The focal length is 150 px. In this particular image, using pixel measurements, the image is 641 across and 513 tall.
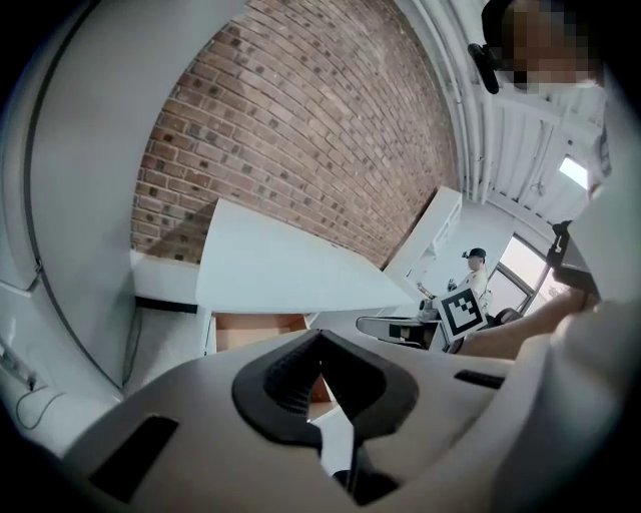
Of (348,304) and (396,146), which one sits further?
(396,146)

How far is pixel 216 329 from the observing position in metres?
0.365

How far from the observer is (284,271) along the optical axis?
1.372 ft

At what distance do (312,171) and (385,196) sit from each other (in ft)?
2.297

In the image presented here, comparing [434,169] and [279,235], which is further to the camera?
[434,169]

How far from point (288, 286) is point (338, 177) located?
76.3 cm

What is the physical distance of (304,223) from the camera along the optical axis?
0.935 meters

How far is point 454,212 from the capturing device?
4.580ft

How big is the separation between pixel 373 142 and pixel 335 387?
1.155 metres

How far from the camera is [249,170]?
24.02 inches

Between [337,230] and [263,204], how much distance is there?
1.842 feet

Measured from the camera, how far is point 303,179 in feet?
2.518

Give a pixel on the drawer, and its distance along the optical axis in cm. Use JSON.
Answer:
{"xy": [257, 326], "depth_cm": 43.6}

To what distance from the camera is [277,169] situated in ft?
2.200

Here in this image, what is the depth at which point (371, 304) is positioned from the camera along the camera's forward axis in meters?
0.553

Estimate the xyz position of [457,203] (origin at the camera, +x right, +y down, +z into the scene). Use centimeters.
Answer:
(153.0, -59.2, 130.6)

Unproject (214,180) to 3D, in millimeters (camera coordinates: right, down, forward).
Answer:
(-466, -337, 553)

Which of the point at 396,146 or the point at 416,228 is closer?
the point at 396,146
